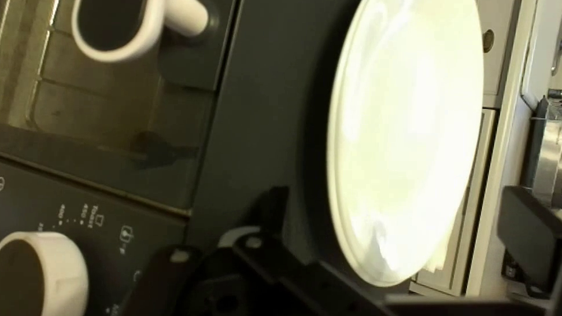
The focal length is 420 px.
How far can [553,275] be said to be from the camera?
0.404ft

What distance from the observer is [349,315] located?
83 millimetres

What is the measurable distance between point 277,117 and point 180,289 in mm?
76

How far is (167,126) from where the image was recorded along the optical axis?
0.151m

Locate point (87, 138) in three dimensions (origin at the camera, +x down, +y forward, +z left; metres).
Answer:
(-0.008, 0.177, 0.077)

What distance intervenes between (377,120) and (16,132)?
164 millimetres

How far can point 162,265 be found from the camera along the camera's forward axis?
0.354 ft

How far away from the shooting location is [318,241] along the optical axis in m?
0.186

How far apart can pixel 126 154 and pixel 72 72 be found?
5.9 centimetres

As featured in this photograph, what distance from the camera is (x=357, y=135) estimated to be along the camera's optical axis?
0.170 metres

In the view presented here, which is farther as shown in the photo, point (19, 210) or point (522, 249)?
point (19, 210)

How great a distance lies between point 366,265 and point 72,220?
117 millimetres

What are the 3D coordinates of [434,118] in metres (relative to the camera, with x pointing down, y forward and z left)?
(-0.022, 0.232, -0.087)

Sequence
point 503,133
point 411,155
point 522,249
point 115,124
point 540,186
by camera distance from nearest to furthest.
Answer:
point 522,249 → point 115,124 → point 411,155 → point 503,133 → point 540,186

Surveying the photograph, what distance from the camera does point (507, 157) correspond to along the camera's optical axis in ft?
4.164

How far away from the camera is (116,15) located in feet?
0.363
